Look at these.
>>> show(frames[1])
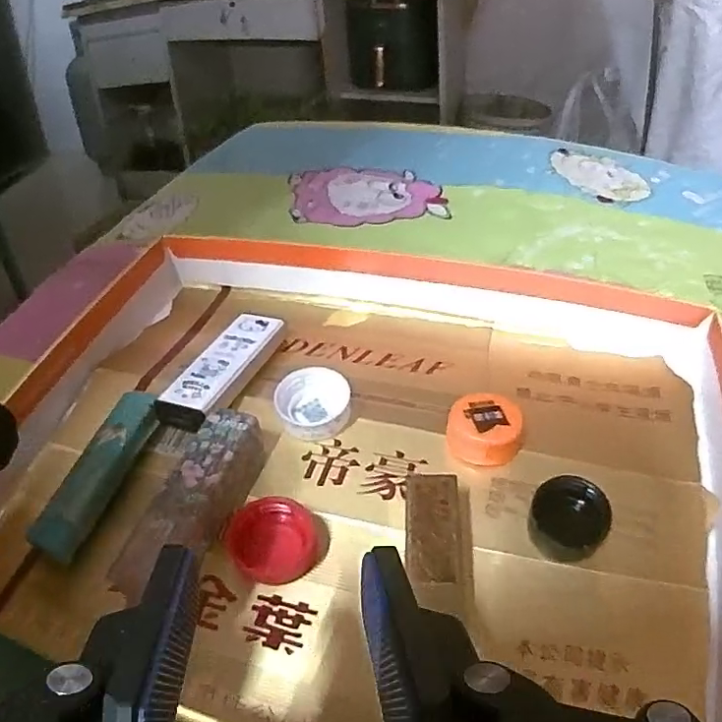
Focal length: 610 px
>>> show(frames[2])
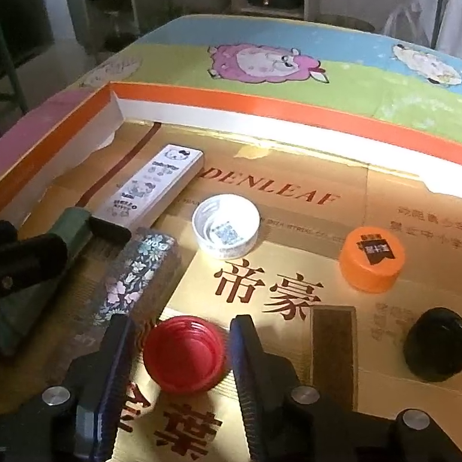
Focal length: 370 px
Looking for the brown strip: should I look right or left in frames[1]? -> left
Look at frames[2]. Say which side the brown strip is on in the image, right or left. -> right
